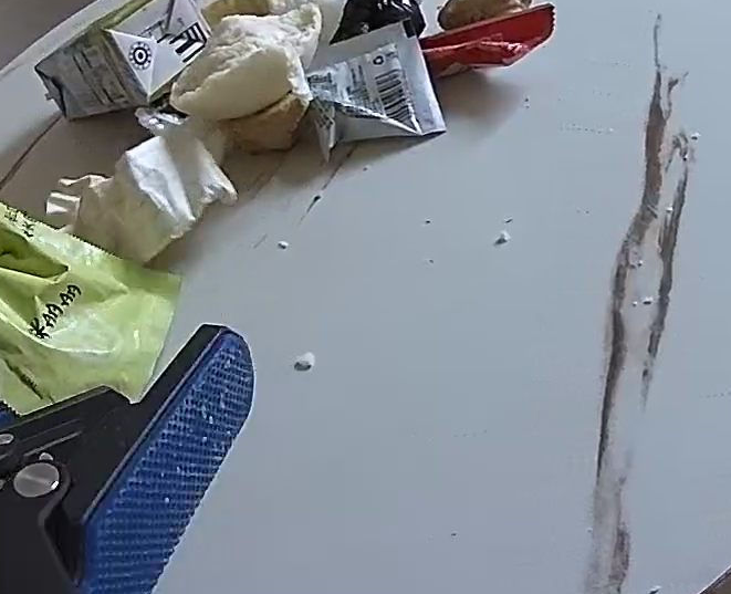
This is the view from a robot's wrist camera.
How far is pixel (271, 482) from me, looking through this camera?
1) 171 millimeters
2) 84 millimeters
1
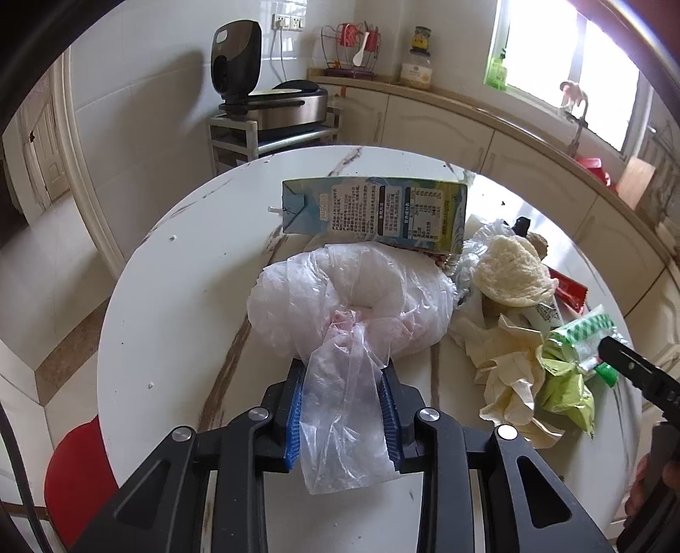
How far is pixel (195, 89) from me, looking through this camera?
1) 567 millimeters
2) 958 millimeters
1
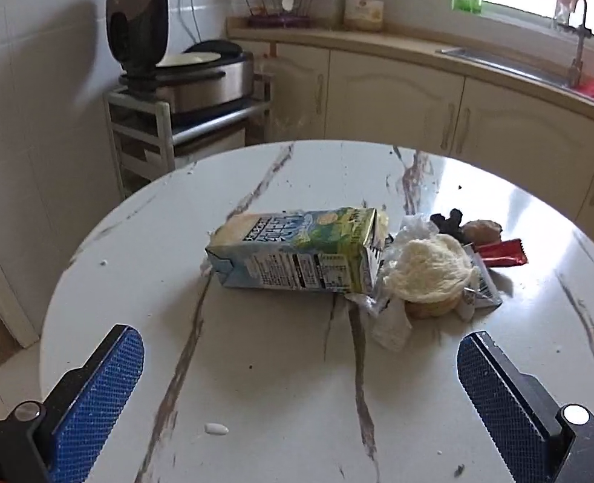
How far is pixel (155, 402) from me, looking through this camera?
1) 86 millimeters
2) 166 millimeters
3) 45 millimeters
2
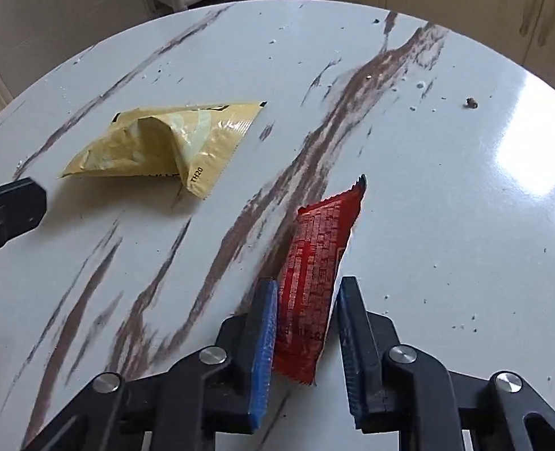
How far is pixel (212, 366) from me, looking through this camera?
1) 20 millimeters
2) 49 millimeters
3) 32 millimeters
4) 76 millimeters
4
